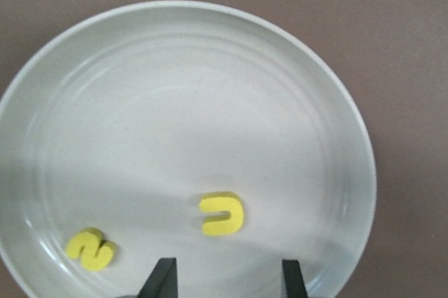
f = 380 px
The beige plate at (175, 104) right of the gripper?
no
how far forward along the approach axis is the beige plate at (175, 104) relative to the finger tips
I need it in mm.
45
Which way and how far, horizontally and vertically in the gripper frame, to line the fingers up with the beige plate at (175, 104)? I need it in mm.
31 to the left, 77 up
